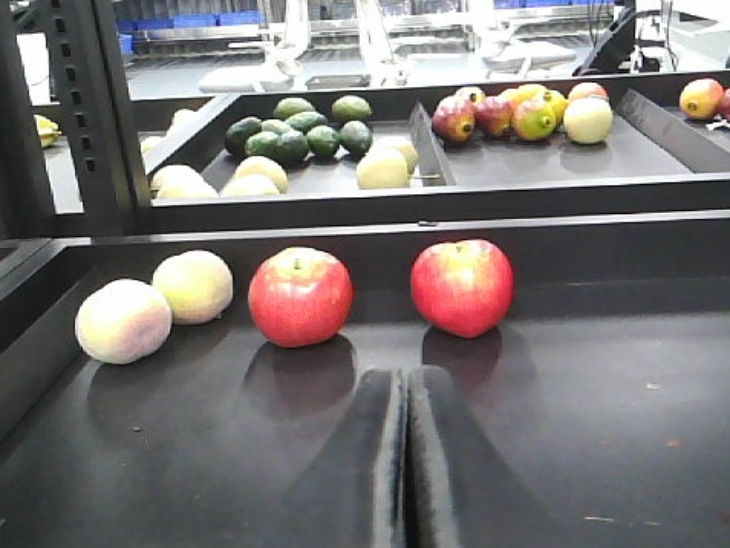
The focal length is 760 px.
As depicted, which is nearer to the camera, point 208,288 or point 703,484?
point 703,484

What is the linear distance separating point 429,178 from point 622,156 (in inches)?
14.16

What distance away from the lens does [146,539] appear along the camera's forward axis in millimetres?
520

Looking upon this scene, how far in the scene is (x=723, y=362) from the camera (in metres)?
0.649

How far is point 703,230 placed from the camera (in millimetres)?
779

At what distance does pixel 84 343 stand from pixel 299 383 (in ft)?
0.651

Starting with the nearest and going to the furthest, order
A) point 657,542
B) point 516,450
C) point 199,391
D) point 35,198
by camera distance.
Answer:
point 657,542 → point 516,450 → point 199,391 → point 35,198

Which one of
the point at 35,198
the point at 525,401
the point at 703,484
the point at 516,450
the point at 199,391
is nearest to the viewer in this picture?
the point at 703,484

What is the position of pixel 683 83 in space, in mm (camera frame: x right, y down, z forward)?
(630, -378, 1464)

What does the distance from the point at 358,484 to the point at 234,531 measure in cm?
46.7

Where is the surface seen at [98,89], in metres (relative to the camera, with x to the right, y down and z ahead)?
(-0.282, -0.196, 0.815)

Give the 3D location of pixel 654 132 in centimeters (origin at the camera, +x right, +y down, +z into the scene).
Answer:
(50.8, -24.9, 130.5)

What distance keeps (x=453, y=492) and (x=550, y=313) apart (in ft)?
2.302

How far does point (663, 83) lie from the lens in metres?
1.472

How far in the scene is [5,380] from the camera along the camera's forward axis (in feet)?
2.290

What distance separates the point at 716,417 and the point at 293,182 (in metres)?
0.785

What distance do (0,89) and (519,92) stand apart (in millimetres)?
899

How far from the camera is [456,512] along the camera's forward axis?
78 millimetres

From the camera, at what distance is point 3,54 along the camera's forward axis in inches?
33.32

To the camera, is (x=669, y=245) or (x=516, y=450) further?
(x=669, y=245)

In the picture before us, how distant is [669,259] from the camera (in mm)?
797

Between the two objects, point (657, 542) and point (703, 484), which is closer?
point (657, 542)

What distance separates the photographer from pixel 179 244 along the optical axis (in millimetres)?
836
